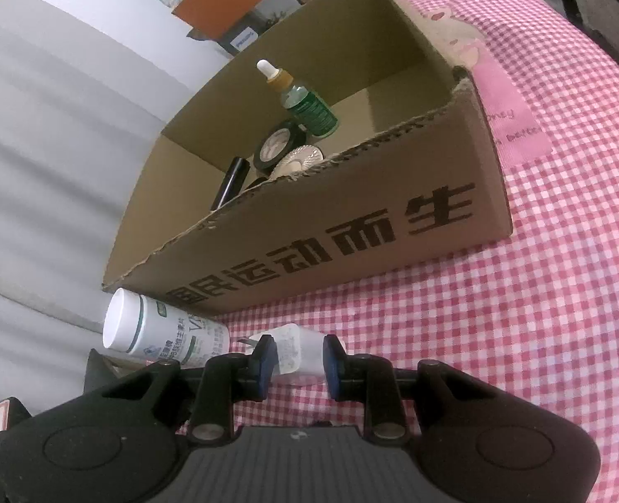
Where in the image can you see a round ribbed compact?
[299,161]

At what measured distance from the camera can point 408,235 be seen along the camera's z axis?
147mm

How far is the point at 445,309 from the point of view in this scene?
15.8cm

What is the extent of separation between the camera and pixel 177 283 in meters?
0.207

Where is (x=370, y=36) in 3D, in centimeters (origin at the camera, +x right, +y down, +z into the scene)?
(5.6, -19.6, 22.9)

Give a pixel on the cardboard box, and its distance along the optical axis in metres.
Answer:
(343,234), 0.147 metres

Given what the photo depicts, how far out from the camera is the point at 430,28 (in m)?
0.089

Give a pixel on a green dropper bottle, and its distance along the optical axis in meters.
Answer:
(306, 101), 0.257 meters

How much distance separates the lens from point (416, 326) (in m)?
0.164

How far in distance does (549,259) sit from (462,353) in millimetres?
69

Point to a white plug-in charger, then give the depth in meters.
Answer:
(302, 348), 0.135 meters

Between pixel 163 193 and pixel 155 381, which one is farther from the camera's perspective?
pixel 163 193

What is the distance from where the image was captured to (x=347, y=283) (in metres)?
0.208

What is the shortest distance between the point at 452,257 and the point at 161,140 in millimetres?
344

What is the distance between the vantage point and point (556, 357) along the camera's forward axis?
10.7 cm

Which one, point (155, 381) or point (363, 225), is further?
point (363, 225)

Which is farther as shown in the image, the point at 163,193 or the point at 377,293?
the point at 163,193

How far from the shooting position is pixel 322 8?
20.9 centimetres

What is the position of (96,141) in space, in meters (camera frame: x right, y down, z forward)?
(-0.891, -0.481, 1.026)

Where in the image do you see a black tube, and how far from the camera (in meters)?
[229, 182], 0.345 meters

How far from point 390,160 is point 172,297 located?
0.206 m

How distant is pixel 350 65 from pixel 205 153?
0.211 meters
